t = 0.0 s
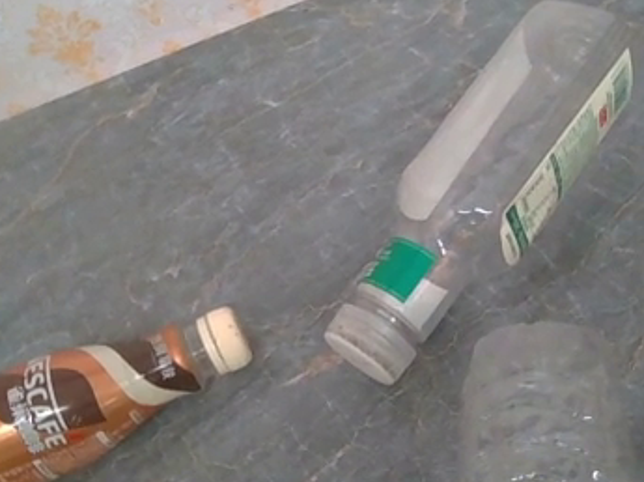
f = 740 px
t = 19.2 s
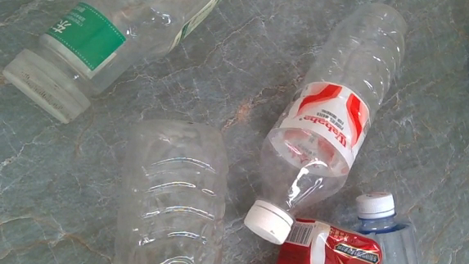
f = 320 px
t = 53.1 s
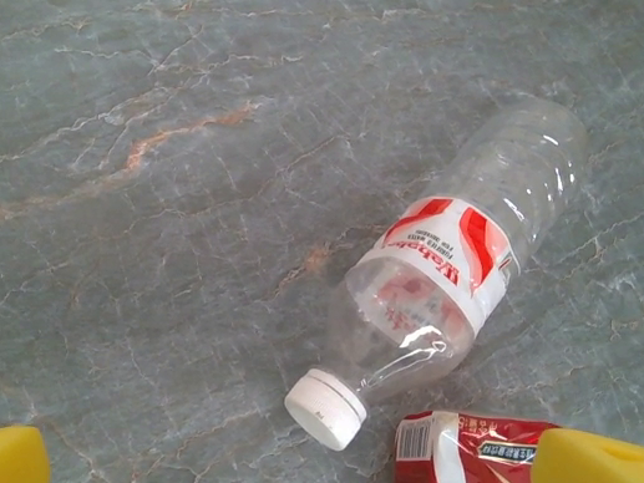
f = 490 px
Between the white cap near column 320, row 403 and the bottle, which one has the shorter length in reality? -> the white cap
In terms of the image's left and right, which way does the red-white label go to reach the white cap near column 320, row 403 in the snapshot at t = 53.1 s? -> left
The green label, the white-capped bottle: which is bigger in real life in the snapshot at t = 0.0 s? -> the white-capped bottle
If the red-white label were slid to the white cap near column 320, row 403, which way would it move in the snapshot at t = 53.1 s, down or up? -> down
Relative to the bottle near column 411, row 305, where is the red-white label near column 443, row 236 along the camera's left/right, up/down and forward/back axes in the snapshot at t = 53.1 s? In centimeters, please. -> 1.6 centimetres right, 3.0 centimetres up, 0.9 centimetres forward
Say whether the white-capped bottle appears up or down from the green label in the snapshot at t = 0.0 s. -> up
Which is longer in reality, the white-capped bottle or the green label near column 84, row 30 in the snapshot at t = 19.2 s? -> the white-capped bottle
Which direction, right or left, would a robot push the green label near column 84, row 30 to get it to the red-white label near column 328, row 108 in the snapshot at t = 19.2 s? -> right
